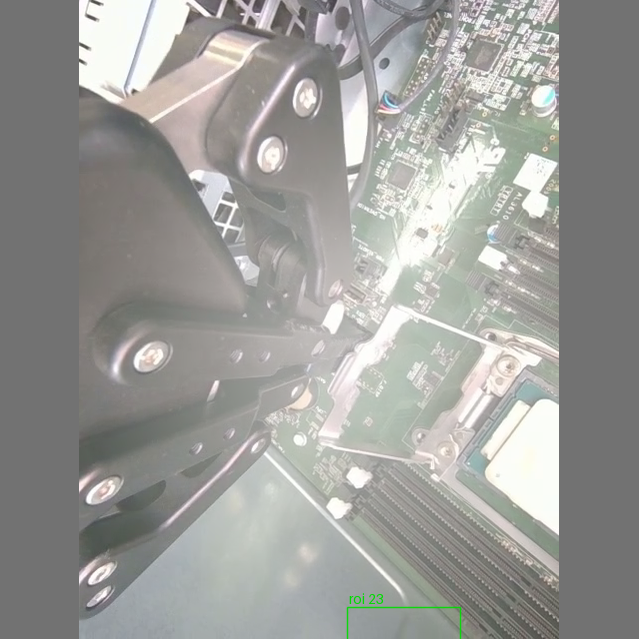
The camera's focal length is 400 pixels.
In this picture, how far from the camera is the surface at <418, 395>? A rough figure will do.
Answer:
19 centimetres
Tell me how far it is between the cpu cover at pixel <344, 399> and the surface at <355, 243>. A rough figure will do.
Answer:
8 centimetres
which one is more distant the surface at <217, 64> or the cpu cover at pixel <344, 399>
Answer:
the cpu cover at pixel <344, 399>
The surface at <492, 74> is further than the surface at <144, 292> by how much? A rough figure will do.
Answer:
10 centimetres
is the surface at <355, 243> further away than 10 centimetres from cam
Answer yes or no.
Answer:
yes
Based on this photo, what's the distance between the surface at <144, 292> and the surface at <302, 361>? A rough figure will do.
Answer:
7 centimetres
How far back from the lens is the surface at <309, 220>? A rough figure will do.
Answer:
9 centimetres
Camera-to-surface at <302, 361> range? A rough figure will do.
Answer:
12 centimetres
